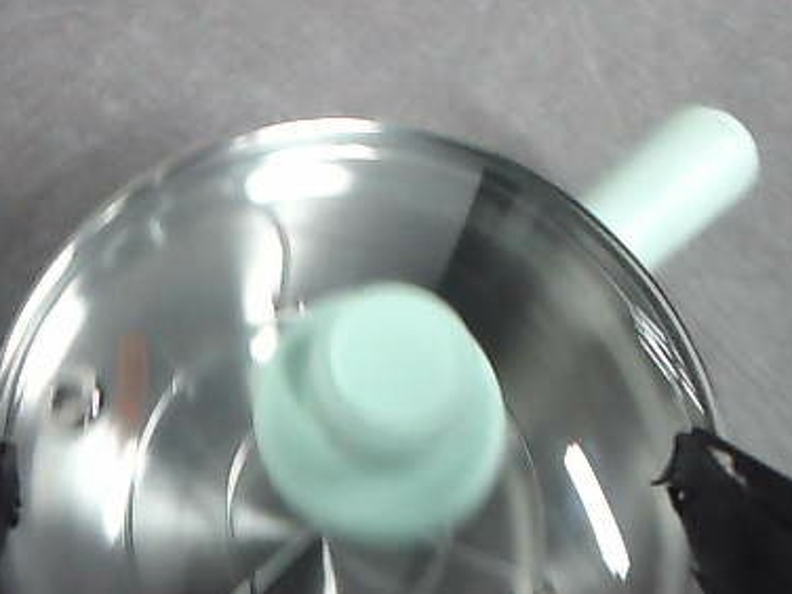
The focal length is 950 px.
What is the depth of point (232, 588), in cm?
21.4
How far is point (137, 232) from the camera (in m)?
0.222
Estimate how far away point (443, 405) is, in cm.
16.7
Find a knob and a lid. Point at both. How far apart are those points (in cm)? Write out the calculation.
Knob: at (380, 407), depth ≈ 16.4 cm
Lid: at (161, 363), depth ≈ 22.4 cm
Difference across the image ≈ 4.9 cm
Depth difference = 22.4 − 16.4 = 6.0 cm
Distance = √(difference across the image² + depth difference²) = √(4.9² + 6.0²) = 7.7 cm
